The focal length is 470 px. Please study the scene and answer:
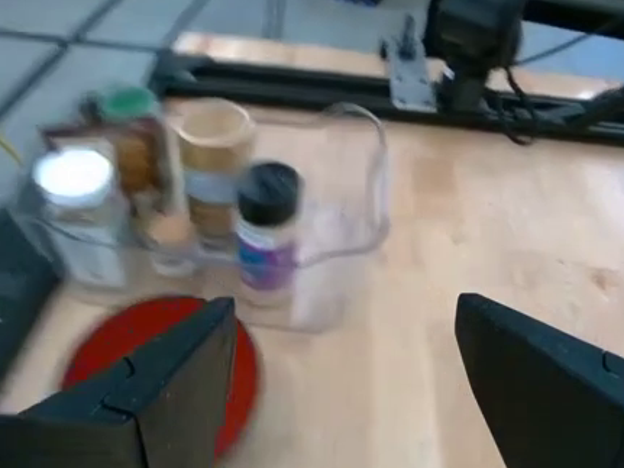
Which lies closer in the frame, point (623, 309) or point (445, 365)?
point (445, 365)

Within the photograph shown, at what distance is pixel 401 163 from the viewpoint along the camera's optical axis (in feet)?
1.71

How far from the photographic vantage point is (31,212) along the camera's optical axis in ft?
1.02

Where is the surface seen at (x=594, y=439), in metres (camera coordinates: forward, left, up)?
(0.065, -0.039, -0.028)

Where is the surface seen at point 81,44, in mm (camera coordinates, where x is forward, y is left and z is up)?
(2360, 1189, 980)

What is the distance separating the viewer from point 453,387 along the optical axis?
0.34 metres

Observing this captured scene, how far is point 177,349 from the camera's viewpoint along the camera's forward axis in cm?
7.6

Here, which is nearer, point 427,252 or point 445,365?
point 445,365

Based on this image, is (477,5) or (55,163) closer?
(55,163)

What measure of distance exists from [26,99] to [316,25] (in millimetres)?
1567

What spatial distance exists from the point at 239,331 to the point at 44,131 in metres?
0.20

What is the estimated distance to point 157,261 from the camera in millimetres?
349

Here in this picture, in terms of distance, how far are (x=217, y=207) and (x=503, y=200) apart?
0.30 metres

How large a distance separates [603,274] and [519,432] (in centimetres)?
41.7

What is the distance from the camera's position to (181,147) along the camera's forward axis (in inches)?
13.50

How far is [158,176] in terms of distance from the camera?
36.3 cm

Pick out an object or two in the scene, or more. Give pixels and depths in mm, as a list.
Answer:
- red bowl (144,326): 290 mm

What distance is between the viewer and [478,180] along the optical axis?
1.678 ft
